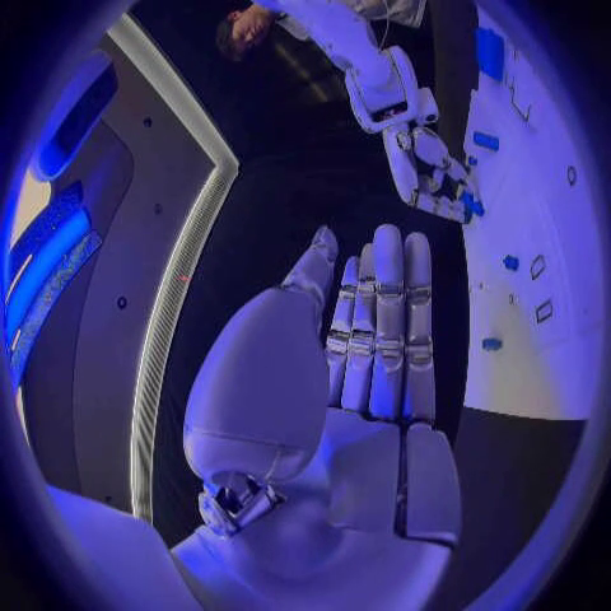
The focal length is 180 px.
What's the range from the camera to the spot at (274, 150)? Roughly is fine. 4 ft
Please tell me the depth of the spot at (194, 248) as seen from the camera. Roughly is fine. 4 ft
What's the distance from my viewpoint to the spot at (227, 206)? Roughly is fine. 4 ft
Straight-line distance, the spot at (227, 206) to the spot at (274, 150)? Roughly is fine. 2 ft
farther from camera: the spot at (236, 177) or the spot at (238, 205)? the spot at (236, 177)
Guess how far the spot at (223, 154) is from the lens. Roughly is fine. 4 ft
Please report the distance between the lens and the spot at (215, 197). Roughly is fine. 4 ft
